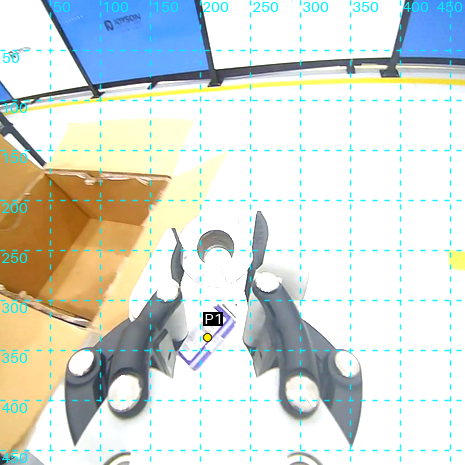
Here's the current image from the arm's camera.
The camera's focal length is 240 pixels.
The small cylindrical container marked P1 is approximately 44 millimeters in width.
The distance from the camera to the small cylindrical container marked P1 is 330 millimeters.
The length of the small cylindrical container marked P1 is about 94 millimeters.
